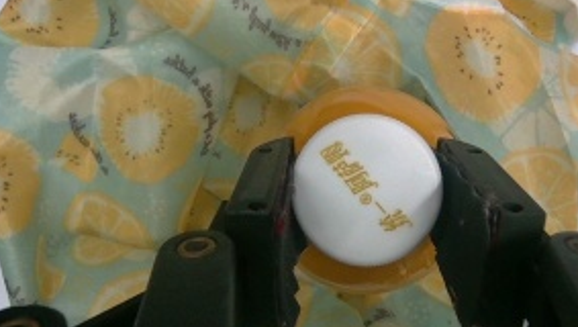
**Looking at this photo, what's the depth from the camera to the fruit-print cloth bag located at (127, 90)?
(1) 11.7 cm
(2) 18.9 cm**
(2) 18.9 cm

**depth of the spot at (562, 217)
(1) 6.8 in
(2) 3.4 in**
(1) 6.8 in

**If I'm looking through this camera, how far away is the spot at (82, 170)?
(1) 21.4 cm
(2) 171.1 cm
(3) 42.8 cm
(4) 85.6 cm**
(1) 21.4 cm

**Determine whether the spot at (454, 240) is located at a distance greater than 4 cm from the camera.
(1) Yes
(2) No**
(1) Yes

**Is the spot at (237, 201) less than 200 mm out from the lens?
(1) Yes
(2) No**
(1) Yes

